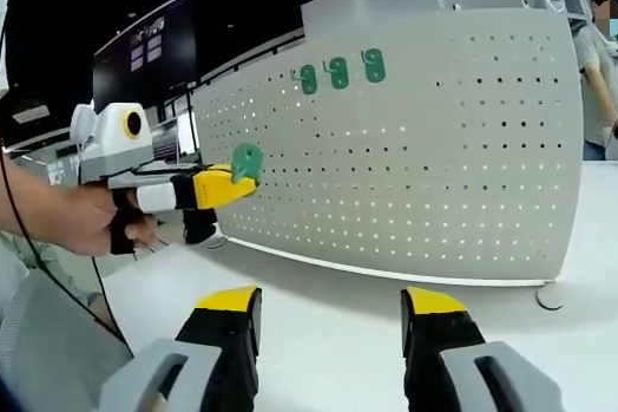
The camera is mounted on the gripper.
Depth comparison of the pegboard seen at (431,154) and the green hook seen at (247,162): the farther is the pegboard.
